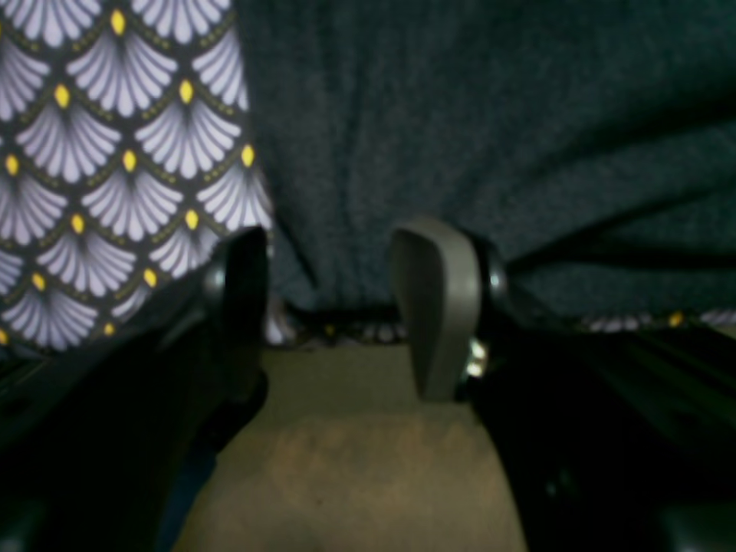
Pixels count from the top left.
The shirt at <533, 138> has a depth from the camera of 0.134 m.
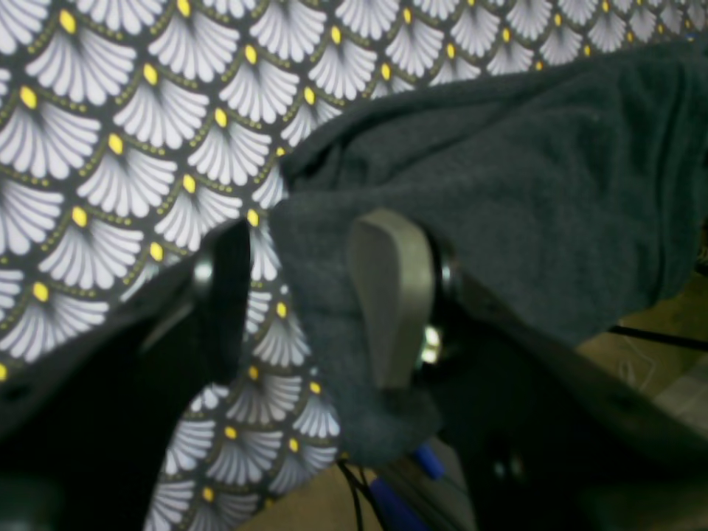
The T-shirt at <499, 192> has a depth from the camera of 0.163 m.
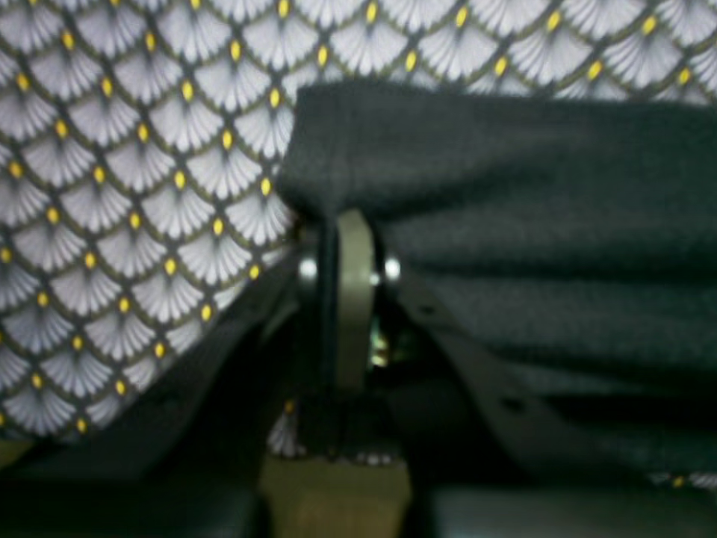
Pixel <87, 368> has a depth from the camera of 0.183 m.
